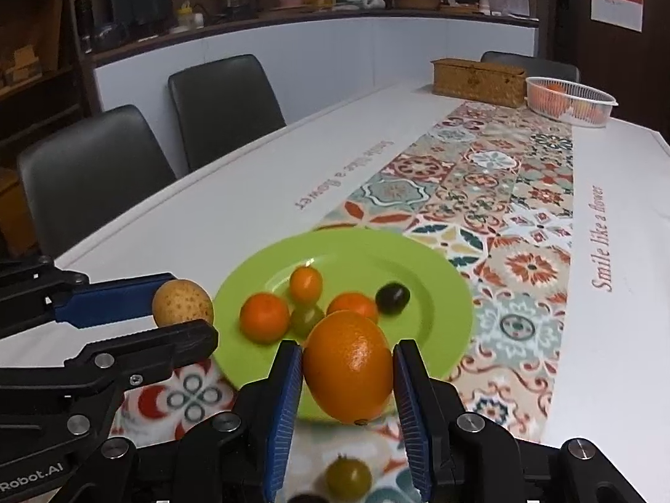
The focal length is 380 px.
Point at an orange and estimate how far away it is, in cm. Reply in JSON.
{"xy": [347, 362], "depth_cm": 10.9}
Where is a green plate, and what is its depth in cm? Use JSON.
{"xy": [353, 259], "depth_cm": 37.1}
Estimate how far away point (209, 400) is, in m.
0.253
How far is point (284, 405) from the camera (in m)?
0.088
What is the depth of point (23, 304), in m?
0.111
